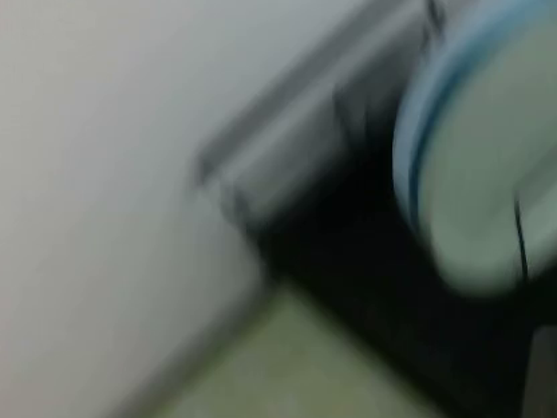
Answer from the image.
The z-distance from the camera to pixel (28, 233) is 481 mm.
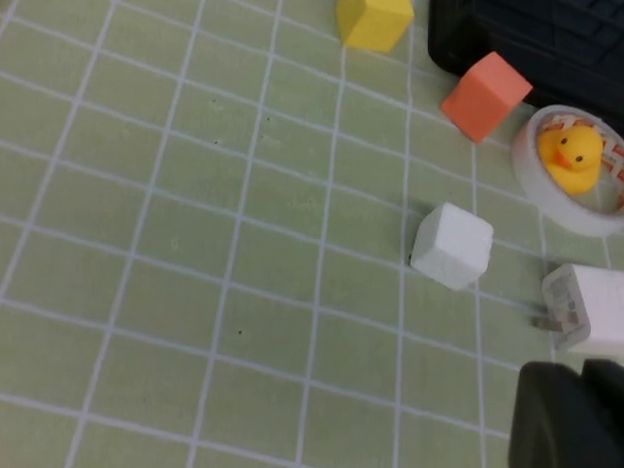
The z-distance from the camera to pixel (326, 278) is 407 mm.
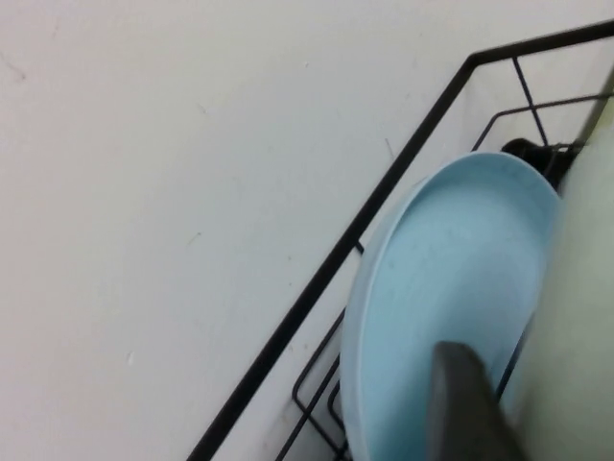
The z-distance from the camera to pixel (551, 74) is 457 mm.
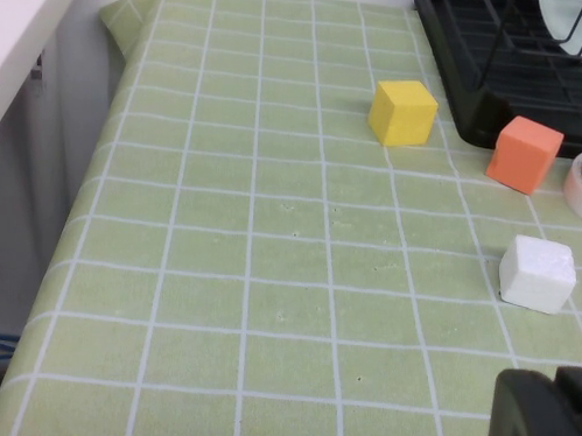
The z-distance from the camera to pixel (156, 196) is 470 mm.
